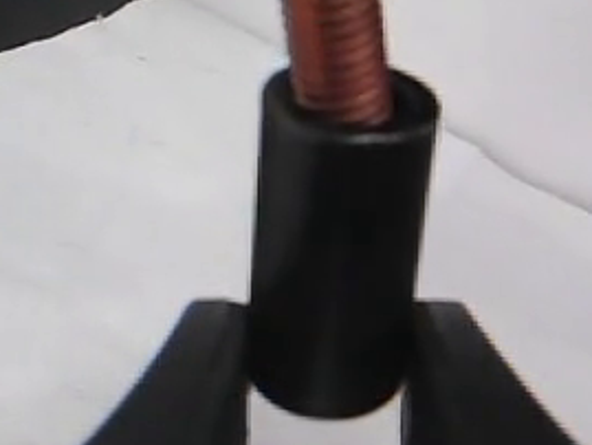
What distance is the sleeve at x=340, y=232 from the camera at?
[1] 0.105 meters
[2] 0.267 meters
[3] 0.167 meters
[1]
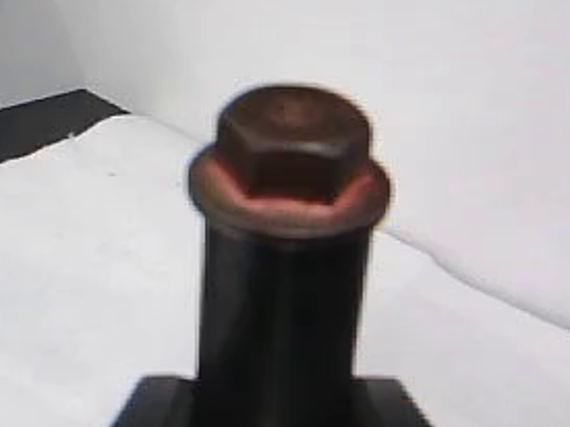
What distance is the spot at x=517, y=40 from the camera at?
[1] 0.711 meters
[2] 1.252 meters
[1]
